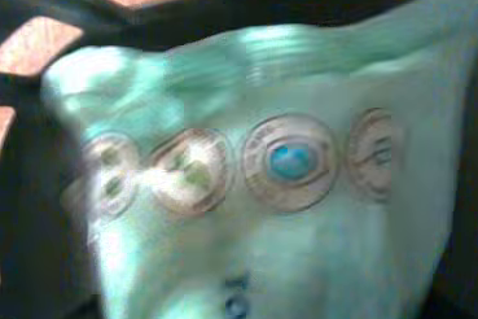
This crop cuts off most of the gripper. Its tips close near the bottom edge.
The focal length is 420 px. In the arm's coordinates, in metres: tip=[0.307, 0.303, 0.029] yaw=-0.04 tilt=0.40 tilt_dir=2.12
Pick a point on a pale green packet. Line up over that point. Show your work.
Pale green packet: pixel (267, 232)
Going straight down, the gripper lands at: (264, 304)
Gap right in the image ≈ 0.006 m
Gap up in the image ≈ 0.024 m
Image right, in the arm's axes = (cos(yaw), sin(yaw)) = (cos(-0.04), sin(-0.04)) = (0.999, -0.040)
Image up, in the arm's axes = (-sin(yaw), cos(yaw)) = (0.040, 0.999)
Move = gap right × image right + gap up × image up = 0.006 × (0.999, -0.040) + 0.024 × (0.040, 0.999) = (0.007, 0.024) m
Target = tip + move = (0.307, 0.303) + (0.007, 0.024) = (0.314, 0.327) m
Length of the move = √(0.007² + 0.024²) = 0.025 m
Lined up before moving (within 0.02 m)? 0.025 ≥ 0.02, so no
